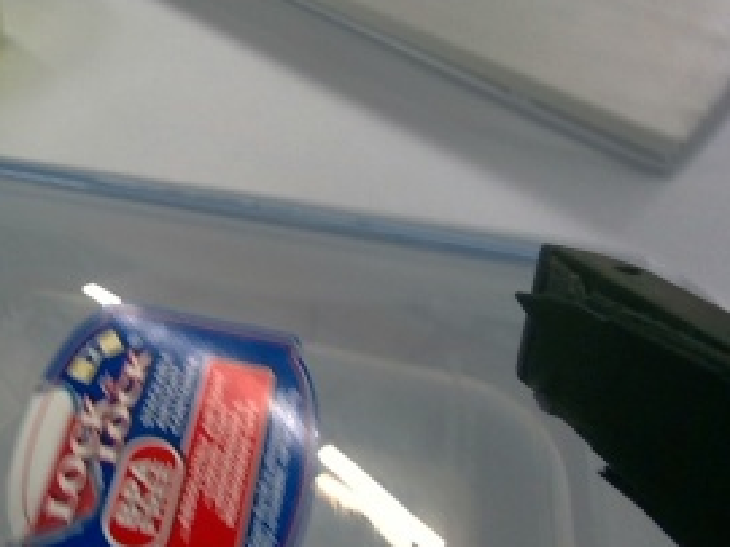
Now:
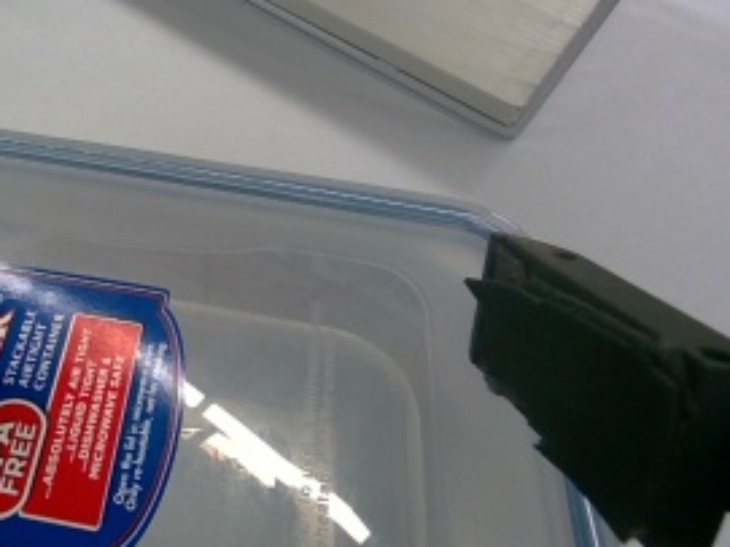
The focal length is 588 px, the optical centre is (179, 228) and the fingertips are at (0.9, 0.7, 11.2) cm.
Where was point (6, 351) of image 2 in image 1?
[146, 394]
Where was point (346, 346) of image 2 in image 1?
[486, 399]
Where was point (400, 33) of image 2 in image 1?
[535, 64]
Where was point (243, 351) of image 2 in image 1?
[378, 401]
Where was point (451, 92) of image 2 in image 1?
[597, 125]
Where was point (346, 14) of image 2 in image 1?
[475, 47]
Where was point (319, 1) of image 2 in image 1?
[445, 35]
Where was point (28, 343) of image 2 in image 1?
[166, 387]
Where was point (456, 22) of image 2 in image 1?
[601, 49]
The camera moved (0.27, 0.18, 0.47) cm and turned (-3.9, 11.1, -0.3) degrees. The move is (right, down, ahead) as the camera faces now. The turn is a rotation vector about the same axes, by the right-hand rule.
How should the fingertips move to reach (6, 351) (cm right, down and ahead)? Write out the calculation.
In image 1: (146, 394)
Lens distortion: small
Without the rotation = (146, 394) rotated by (3.9, -11.1, 0.3) degrees = (30, 355)
Shift in x = 30 - 6 = 24 px
Pixels from centre = 30 - 179 = -149 px
Depth = (focal length * move right - pixels from centre * move ahead) / shift = (588 * 0.27 - (-149) * 0.47) / 24 = (158.76 - (-70.03)) / 24 = 228.79 / 24 = 9.5 cm
Right of the camera = (x - centre x) * depth / focal length = (6 - 179) * 9.5 / 588 = -2.8 cm
Down from the camera = (y - centre y) * depth / focal length = (351 - 228) * 9.5 / 588 = 2.0 cm
Offset = (right, down, depth) - fingertips = (-2.8, 2.0, 9.5) - (0.9, 0.7, 11.2) = (-3.7, 1.3, -1.7) cm
Between the fingers? maybe
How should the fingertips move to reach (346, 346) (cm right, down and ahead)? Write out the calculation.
In image 1: (486, 399)
Lens distortion: small
Without the rotation = (486, 399) rotated by (3.9, -11.1, 0.3) degrees = (348, 346)
Shift in x = 348 - 346 = 2 px, too small to triangulate
Estimated depth: about 18.9 cm
Right of the camera = (x - centre x) * depth / focal length = (346 - 179) * 18.9 / 588 = 5.4 cm
Down from the camera = (y - centre y) * depth / focal length = (346 - 228) * 18.9 / 588 = 3.8 cm
Offset = (right, down, depth) - fingertips = (5.4, 3.8, 18.9) - (0.9, 0.7, 11.2) = (4.5, 3.1, 7.7) cm
Between the fingers? no
